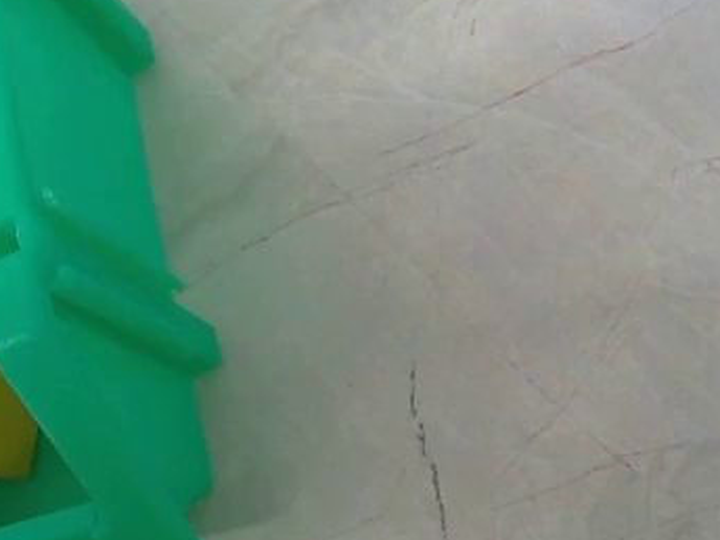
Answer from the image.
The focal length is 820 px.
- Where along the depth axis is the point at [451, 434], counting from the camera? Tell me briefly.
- About 17 cm.
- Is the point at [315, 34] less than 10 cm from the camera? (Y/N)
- N
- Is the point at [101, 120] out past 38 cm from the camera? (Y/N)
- N
